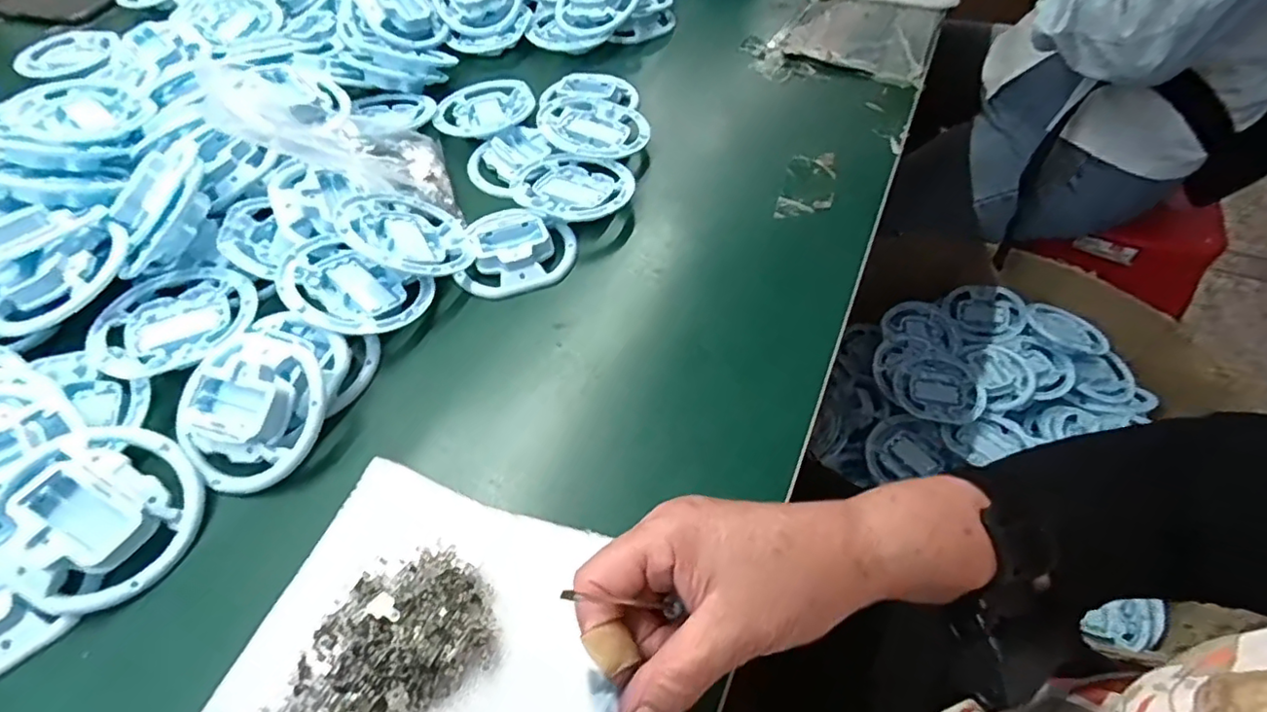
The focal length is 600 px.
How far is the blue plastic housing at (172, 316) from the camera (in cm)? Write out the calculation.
Edge pixels: (84, 351), (257, 293)
True size ~ 13.1 cm
Apparent size = sqrt((257 - 84)**2 + (351 - 293)**2) = 182 px
Depth = focal length * true size / apparent size = 600 * 13.1 / 182 = 43.2 cm
